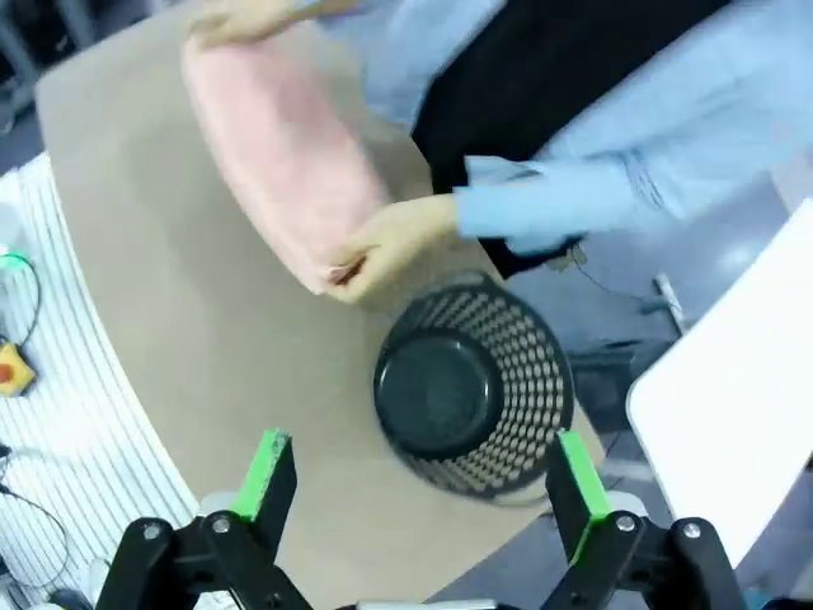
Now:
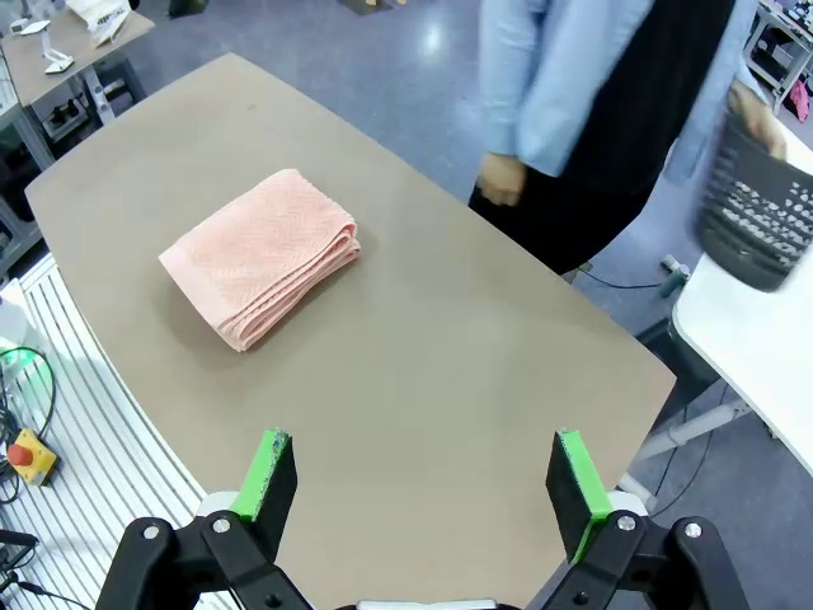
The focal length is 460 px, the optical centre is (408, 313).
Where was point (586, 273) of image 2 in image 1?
[577, 267]
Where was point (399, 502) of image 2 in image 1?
[332, 505]
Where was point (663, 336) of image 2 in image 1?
[627, 361]
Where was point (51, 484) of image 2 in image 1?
[27, 396]
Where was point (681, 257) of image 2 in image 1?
[674, 280]
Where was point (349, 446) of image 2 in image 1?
[302, 448]
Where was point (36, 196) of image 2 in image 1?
[45, 99]
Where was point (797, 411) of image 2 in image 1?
[704, 509]
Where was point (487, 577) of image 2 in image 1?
[387, 579]
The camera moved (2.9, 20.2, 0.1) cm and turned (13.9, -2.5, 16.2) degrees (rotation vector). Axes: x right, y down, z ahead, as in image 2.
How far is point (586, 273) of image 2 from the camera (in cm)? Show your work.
Same point in image 1: (577, 267)
Lens distortion: too large to triangulate
Estimated depth ≈ 178.7 cm
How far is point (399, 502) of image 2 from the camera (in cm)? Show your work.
Same point in image 1: (332, 505)
Lens distortion: too large to triangulate
Estimated depth ≈ 53.9 cm
